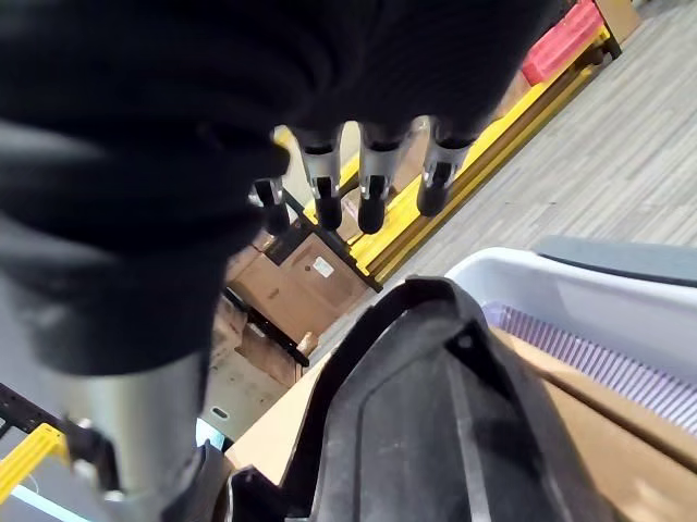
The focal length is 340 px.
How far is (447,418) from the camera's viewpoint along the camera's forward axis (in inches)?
3.72

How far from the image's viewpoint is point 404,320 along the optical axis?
0.486 feet

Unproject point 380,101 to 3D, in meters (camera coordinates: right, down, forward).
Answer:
(0.013, -0.048, 0.093)

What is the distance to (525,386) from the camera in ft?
0.274

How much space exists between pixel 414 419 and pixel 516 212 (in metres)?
1.409

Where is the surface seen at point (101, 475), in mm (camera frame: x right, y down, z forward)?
(-82, 70, 121)

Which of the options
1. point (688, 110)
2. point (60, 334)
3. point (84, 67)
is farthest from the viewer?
point (688, 110)

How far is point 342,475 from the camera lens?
0.114m

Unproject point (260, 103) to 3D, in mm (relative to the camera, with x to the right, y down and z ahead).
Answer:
(-14, -34, 68)

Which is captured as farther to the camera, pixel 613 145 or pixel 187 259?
pixel 613 145

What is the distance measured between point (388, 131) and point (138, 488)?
0.498 feet

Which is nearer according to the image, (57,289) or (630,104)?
(57,289)

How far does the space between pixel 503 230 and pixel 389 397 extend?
4.361 ft

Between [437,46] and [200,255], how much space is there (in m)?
0.070

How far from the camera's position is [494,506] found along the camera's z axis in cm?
7.2

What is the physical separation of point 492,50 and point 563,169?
150.6 cm

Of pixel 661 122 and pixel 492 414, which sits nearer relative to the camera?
pixel 492 414

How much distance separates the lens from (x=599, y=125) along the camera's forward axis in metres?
1.337

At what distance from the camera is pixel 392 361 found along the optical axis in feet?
0.420

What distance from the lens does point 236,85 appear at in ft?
0.204

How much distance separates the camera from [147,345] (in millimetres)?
98

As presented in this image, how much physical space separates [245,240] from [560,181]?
1470 millimetres

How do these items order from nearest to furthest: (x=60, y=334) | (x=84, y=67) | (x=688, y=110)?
(x=84, y=67) → (x=60, y=334) → (x=688, y=110)
